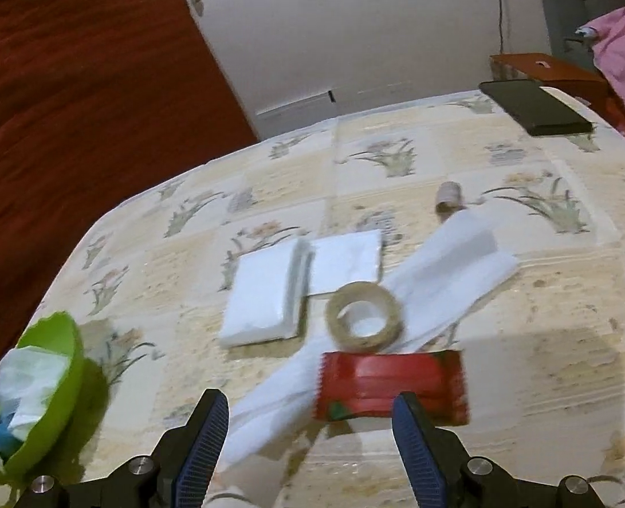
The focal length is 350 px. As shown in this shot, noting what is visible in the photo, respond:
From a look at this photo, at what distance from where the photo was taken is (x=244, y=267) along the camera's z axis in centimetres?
23.9

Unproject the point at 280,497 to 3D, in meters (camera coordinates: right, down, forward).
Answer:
(-0.015, 0.111, 0.134)

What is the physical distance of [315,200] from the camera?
30.4 centimetres

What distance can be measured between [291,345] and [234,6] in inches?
68.21

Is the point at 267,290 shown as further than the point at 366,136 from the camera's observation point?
No

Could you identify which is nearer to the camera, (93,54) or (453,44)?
(93,54)

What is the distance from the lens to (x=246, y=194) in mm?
362

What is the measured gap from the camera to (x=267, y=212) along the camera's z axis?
1.041ft

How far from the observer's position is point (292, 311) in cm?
19.8

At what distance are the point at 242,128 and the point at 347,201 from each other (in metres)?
1.527

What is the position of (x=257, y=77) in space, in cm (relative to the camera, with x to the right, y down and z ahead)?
(-26.7, -89.5, 159.9)

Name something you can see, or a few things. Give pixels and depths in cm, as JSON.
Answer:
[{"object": "tape roll", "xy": [366, 317], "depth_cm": 18.6}, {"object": "small orange-brown side table", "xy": [548, 69], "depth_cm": 94.1}]

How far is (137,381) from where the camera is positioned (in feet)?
0.731

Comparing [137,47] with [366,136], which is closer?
[366,136]

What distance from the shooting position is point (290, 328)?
0.193 metres

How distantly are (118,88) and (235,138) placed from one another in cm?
69.6

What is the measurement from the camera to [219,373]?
0.202 m

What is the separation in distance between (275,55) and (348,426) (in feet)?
5.667
